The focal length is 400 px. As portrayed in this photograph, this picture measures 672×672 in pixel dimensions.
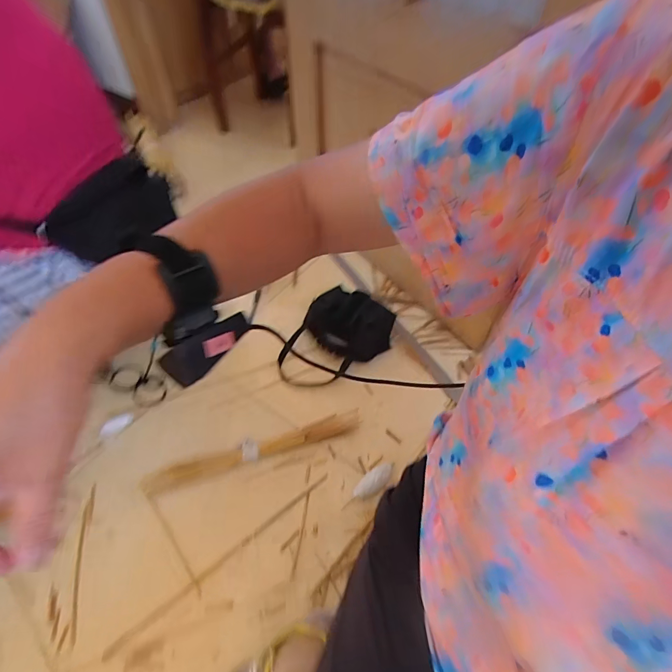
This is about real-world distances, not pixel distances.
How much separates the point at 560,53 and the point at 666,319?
13.3 centimetres

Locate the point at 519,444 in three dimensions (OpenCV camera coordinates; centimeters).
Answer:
(10.8, 6.4, 23.6)

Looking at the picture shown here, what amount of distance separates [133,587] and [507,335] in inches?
28.44

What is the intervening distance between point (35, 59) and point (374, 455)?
772mm

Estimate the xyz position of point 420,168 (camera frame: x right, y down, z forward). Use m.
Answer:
(0.051, -0.102, 0.243)

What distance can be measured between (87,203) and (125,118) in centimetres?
115.4

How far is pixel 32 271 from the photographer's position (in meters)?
0.605

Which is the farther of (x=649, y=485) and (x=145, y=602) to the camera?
(x=145, y=602)

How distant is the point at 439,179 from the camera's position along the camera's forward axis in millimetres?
241

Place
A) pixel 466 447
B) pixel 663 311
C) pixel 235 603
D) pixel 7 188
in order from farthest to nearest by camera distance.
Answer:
pixel 235 603
pixel 7 188
pixel 466 447
pixel 663 311

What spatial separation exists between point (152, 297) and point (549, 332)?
23.6 centimetres

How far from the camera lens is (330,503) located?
0.730m

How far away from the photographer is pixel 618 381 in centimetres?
19.1

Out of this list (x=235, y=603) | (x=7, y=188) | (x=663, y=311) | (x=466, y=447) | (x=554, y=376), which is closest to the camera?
(x=663, y=311)

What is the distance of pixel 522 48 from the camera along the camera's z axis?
21.2 cm

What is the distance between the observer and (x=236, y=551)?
0.672 metres

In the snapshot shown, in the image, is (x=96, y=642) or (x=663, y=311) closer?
(x=663, y=311)

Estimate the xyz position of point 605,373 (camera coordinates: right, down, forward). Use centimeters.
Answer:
(13.3, 1.8, 19.7)

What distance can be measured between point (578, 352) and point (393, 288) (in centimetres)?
83.8

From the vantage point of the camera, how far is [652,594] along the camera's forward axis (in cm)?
19.3

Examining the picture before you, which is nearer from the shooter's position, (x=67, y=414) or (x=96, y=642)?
(x=67, y=414)

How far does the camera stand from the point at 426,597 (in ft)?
1.068

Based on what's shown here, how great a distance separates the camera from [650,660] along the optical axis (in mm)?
196
